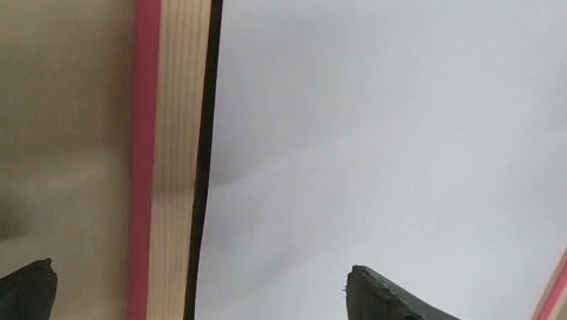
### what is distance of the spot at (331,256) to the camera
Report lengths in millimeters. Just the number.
245

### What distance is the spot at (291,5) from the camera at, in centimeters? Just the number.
17.4

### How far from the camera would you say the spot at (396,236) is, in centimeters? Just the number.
26.8

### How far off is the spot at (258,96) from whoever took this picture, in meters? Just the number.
0.182

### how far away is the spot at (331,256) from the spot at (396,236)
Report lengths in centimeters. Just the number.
4.3

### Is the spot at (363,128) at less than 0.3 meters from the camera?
yes

